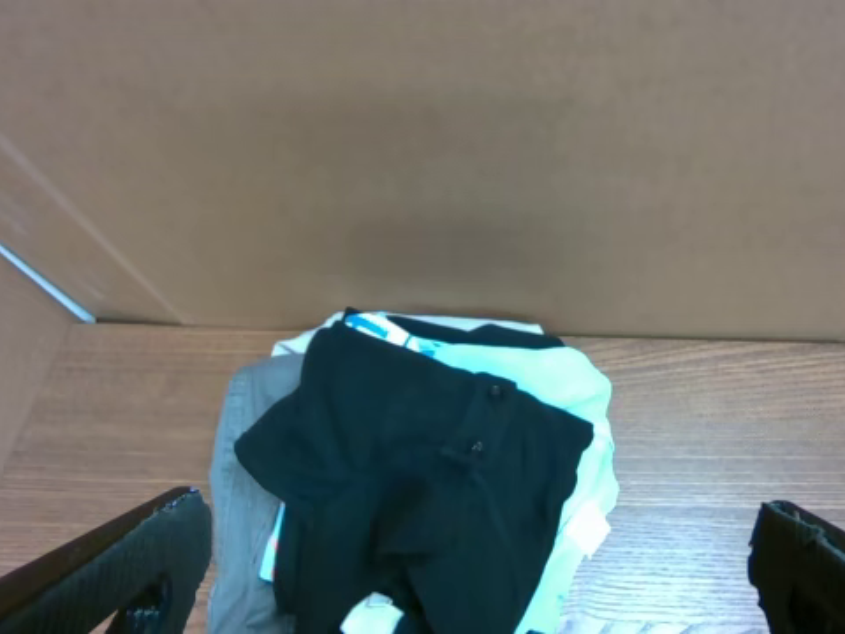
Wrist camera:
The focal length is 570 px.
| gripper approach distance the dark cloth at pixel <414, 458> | 20 centimeters. |
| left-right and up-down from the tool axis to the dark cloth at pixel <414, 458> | 4 centimeters to the left; 15 centimeters down. |
